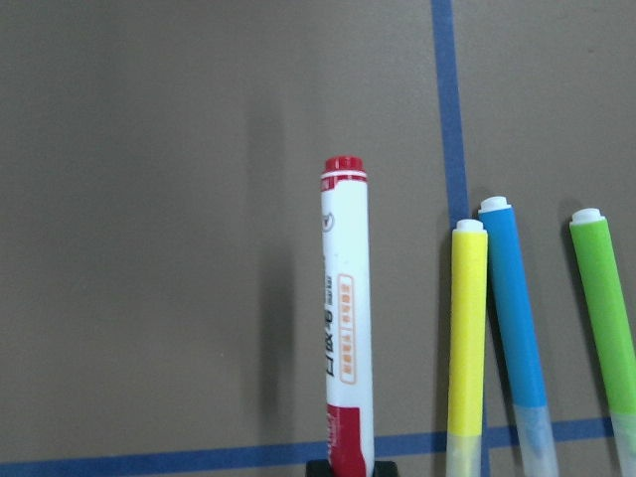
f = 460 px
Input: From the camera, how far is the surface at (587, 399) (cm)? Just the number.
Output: 22.9
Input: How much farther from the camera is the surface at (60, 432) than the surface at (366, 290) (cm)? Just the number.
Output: 6.5
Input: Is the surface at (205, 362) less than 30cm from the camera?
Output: yes
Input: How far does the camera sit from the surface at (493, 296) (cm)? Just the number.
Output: 22.4
